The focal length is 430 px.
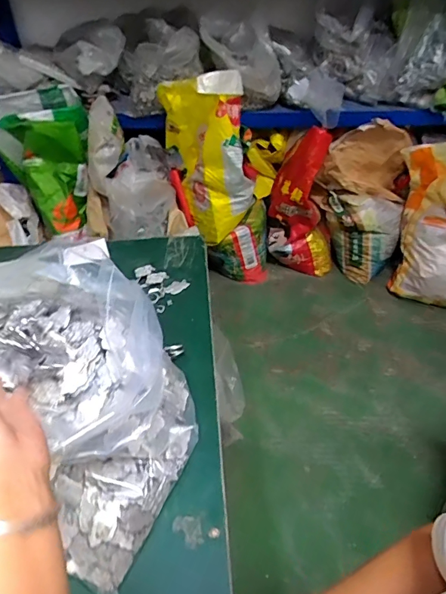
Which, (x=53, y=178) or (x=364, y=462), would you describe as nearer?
(x=364, y=462)

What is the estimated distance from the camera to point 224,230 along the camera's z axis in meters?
1.599

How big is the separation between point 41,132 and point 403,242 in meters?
1.384

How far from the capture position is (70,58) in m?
1.551

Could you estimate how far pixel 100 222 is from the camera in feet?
4.965

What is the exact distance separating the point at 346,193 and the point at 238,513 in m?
1.228

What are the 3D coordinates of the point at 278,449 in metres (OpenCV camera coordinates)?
(0.162, 0.442, 1.237)

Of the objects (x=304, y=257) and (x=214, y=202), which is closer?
(x=214, y=202)

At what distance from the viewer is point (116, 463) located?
421 millimetres

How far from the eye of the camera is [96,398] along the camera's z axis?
41.9 cm

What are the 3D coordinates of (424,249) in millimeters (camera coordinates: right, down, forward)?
(729, -174, 1545)

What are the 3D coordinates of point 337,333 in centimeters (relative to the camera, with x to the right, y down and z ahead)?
(42.2, 13.3, 156.9)

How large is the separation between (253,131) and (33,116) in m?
0.796

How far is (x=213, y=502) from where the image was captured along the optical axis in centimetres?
43.3

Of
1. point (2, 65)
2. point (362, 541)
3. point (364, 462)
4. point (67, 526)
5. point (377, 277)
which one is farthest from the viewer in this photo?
point (377, 277)

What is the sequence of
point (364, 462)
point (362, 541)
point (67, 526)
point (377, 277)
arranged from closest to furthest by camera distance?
point (67, 526) → point (362, 541) → point (364, 462) → point (377, 277)

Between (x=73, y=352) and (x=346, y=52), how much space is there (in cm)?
160.1

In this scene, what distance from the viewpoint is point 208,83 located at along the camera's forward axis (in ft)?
4.563

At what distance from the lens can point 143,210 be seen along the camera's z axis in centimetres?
145.2

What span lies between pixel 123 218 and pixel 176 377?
1.072 meters

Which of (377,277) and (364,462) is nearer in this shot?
(364,462)

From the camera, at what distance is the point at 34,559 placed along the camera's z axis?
22.1 centimetres

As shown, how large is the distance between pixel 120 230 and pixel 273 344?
68.1cm
